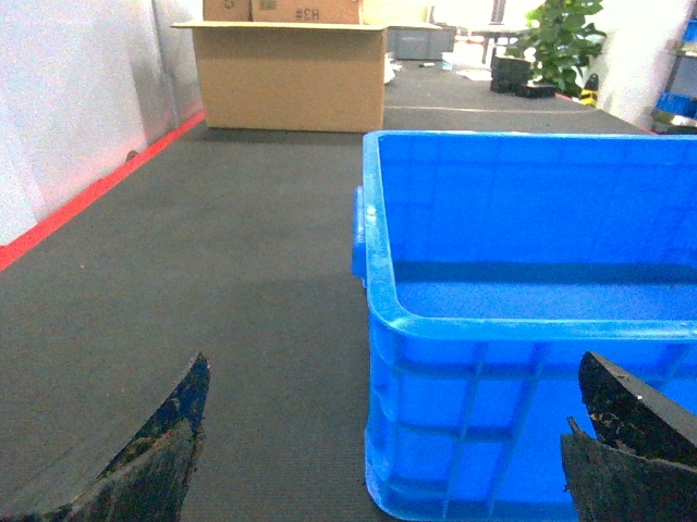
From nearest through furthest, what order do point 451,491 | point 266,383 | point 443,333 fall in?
point 443,333, point 451,491, point 266,383

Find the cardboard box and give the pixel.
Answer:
(292, 67)

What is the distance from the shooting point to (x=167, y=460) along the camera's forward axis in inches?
3.11

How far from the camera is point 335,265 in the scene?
22.07 inches

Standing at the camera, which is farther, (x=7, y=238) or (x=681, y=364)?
(x=7, y=238)

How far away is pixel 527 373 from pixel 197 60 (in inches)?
43.27

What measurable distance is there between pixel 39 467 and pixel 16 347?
17.8 cm

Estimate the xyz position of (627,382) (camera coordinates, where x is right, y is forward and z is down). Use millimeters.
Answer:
(54, 87, 22)

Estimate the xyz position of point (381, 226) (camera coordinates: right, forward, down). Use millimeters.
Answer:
(15, 280, -28)

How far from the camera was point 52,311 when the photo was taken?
47.4 centimetres

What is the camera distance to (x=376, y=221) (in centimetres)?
28.6

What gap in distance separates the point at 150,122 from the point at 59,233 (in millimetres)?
498

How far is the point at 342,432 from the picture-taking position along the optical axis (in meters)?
0.341

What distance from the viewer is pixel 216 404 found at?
364mm

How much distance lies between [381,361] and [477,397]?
0.052 m

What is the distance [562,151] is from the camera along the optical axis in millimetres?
464

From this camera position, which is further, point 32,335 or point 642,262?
point 642,262

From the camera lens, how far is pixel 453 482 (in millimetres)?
257
